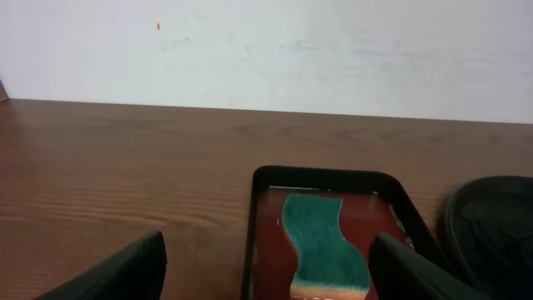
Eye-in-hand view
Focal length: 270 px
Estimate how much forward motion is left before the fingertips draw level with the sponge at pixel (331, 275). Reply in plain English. It's 0.096 metres.
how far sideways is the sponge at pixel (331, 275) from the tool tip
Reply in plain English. For the sponge at pixel (331, 275): 0.057 metres right.
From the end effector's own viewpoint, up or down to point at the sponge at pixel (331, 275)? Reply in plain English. Head down to aim at the sponge at pixel (331, 275).
